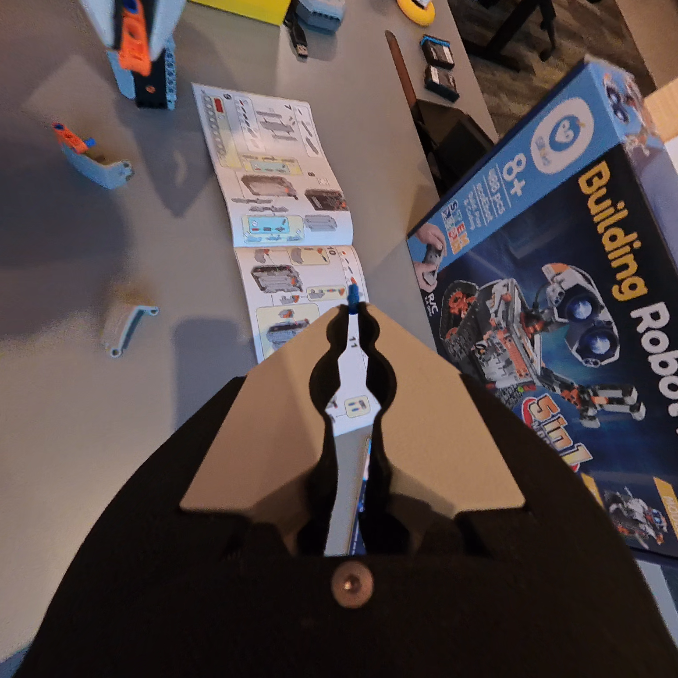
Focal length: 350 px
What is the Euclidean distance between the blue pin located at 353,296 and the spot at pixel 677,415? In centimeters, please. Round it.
Approximately 21 centimeters.
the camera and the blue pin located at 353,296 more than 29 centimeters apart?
No.
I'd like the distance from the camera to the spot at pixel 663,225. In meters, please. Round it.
Approximately 0.20 meters.
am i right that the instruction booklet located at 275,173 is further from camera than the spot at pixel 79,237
Yes.
